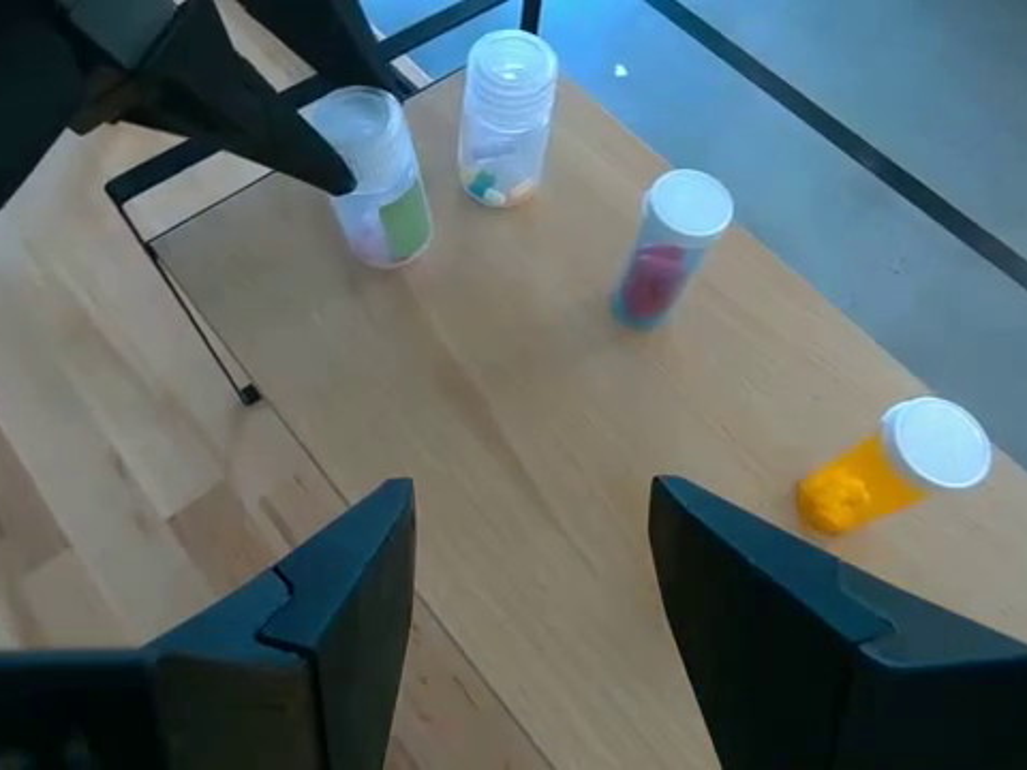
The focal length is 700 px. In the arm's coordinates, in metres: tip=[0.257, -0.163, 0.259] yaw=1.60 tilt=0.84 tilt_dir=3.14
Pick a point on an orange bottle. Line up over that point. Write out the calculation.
Orange bottle: at (923, 456)
Going straight down, the gripper lands at: (498, 623)
Gap right in the picture ≈ 0.112 m
Gap up in the picture ≈ 0.034 m
Picture right, in the arm's axes = (cos(yaw), sin(yaw)) = (cos(1.60), sin(1.60)) = (-0.029, 1.000)
Picture up, in the arm's axes = (-sin(yaw), cos(yaw)) = (-1.000, -0.029)
Move = gap right × picture right + gap up × picture up = 0.112 × (-0.029, 1.000) + 0.034 × (-1.000, -0.029) = (-0.037, 0.111) m
Target = tip + move = (0.257, -0.163) + (-0.037, 0.111) = (0.220, -0.052) m
Distance to move = √((-0.037)² + 0.111²) = 0.117 m
Lined up before moving (within 0.02 m)? 0.117 ≥ 0.02, so no
